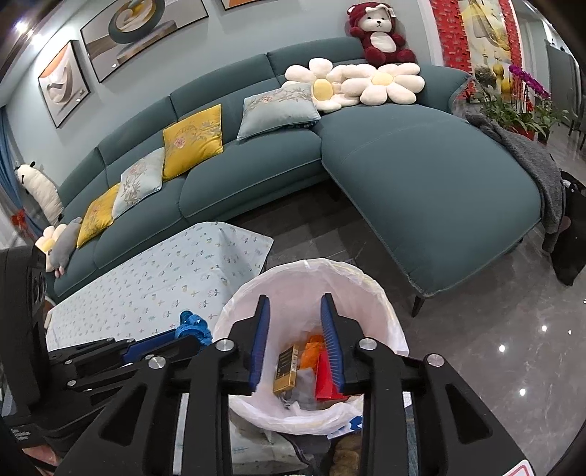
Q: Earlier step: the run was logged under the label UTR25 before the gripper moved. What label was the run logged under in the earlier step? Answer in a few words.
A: UTR25
Q: Estimate the true distance between the teal sectional sofa near 421,176 and the red packet near 324,381. Report lengths in millimeters. Leave out the unit.
A: 522
Q: From the camera's point of view, is the red packet near 324,381 or the spot at 169,371 farther away?
A: red packet near 324,381
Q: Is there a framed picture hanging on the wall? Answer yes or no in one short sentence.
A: Yes, there is a framed picture on the wall.
Q: Tell me the distance from the viewpoint to the teal sectional sofa near 421,176. Report lengths in millimeters. Leave out the unit.
A: 503
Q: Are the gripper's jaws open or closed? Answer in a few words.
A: The jaws are open.
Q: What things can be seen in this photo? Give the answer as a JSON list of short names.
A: ["sofa", "cushions", "flower-shaped plush pillows", "teddy bear", "potted plant with purple flowers", "framed pictures", "patterned cloth", "lined bin with items inside", "dark grey throw", "black bag", "black gripper"]
